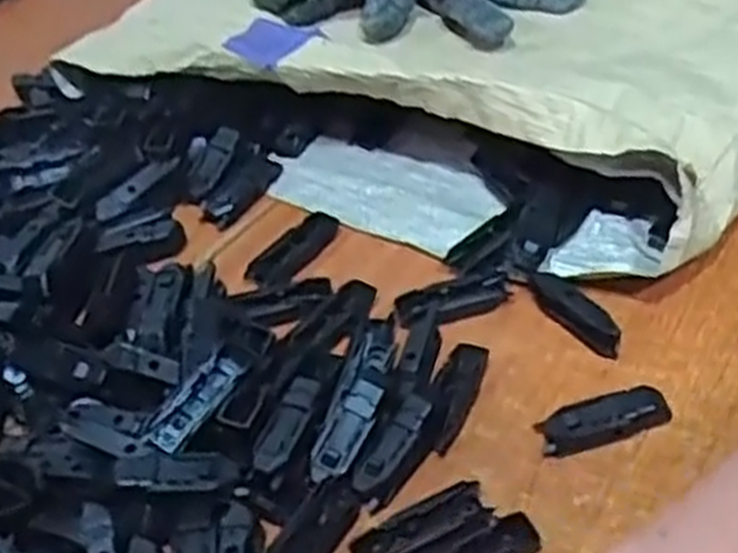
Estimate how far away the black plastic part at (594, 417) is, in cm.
48.8
